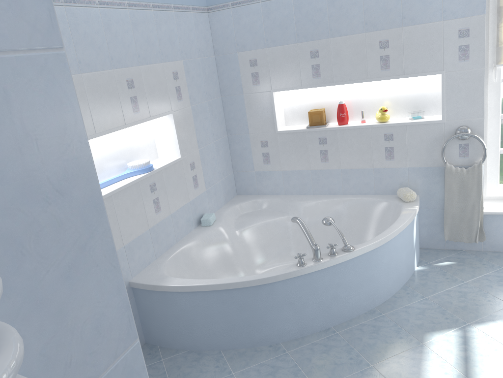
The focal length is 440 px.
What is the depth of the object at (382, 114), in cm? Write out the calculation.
Endpoints: (383, 106), (383, 122)
Actual size ~ 12.4 cm
Size in the image = 122 - 106 = 16 px
Depth = focal length * actual size / size in the image = 440 * 12.4 / 16 = 341.0 cm
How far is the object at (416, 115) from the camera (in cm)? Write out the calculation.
Endpoints: (409, 116), (424, 114)
Actual size ~ 11.2 cm
Size in the image = sqrt((424 - 409)**2 + (116 - 114)**2) = 15 px
Depth = focal length * actual size / size in the image = 440 * 11.2 / 15 = 328.5 cm
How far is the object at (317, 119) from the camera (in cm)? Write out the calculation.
Endpoints: (308, 117), (325, 117)
Actual size ~ 14.2 cm
Size in the image = 325 - 308 = 17 px
Depth = focal length * actual size / size in the image = 440 * 14.2 / 17 = 367.5 cm
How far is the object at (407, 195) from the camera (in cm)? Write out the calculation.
Endpoints: (396, 194), (416, 194)
Actual size ~ 14.7 cm
Size in the image = 416 - 396 = 20 px
Depth = focal length * actual size / size in the image = 440 * 14.7 / 20 = 323.4 cm
